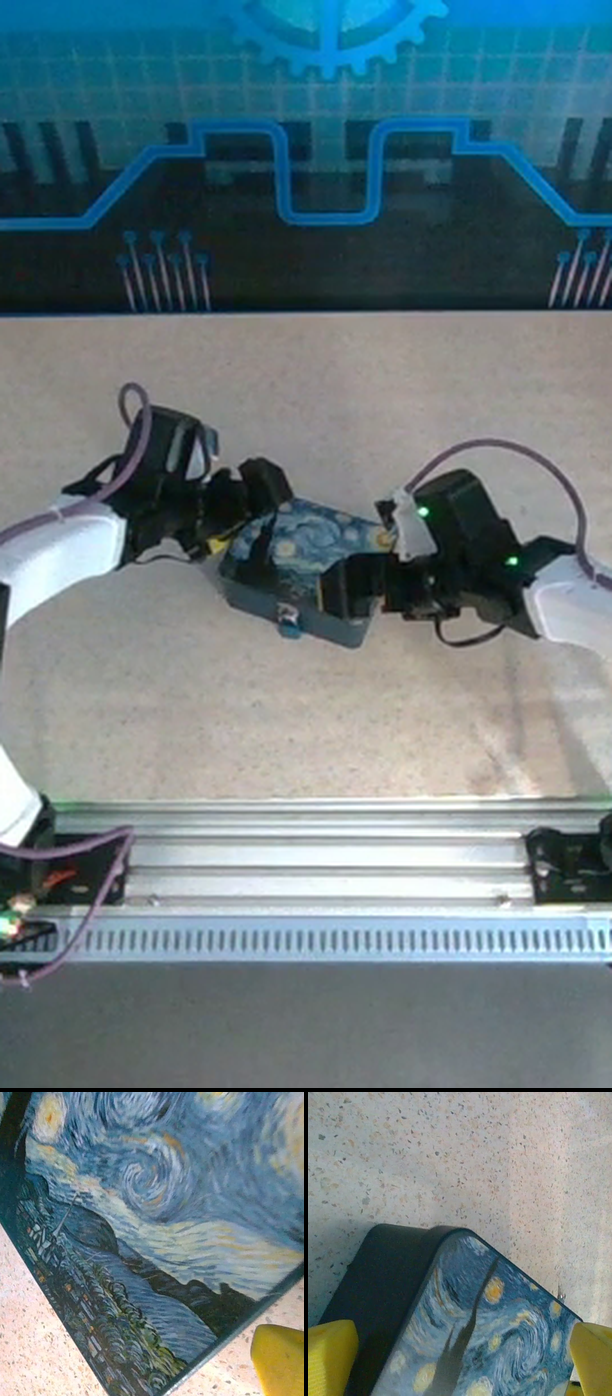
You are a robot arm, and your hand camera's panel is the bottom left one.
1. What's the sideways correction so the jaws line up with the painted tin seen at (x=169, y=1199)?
1.7 cm to the right
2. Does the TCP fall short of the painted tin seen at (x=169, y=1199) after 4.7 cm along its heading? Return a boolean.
False
